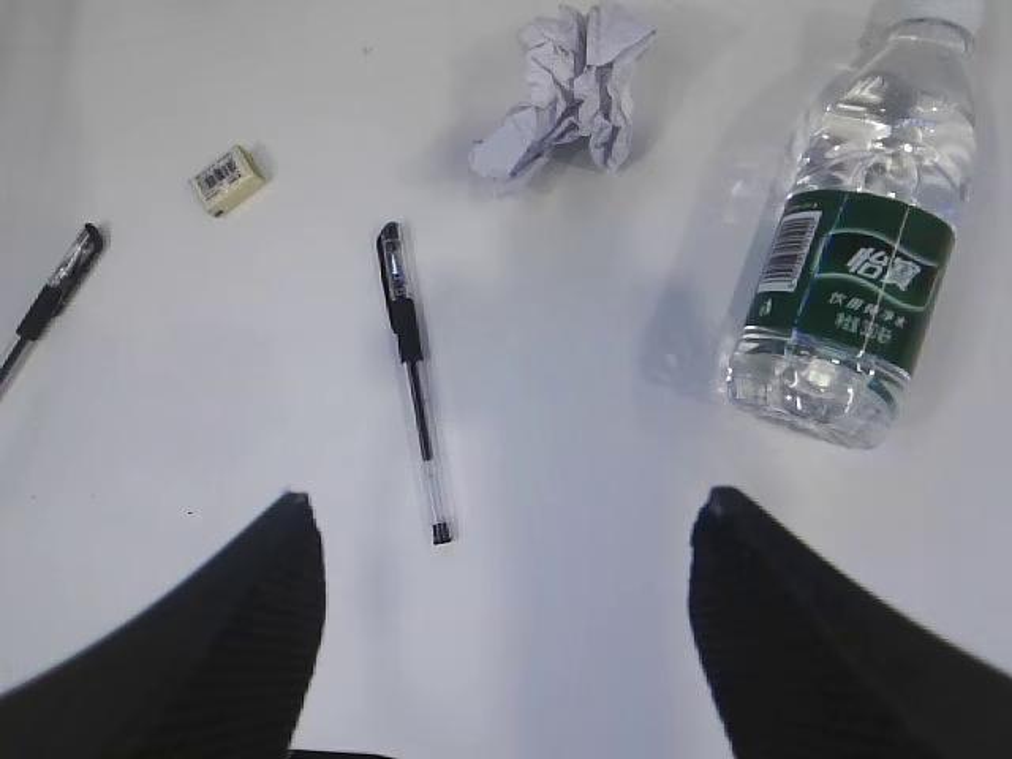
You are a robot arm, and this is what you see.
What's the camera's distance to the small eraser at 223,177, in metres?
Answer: Close to 0.392 m.
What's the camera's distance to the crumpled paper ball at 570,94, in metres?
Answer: Close to 0.321 m.
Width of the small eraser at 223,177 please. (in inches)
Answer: About 0.9 in across.
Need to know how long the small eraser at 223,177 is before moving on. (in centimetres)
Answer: Roughly 3.3 cm.
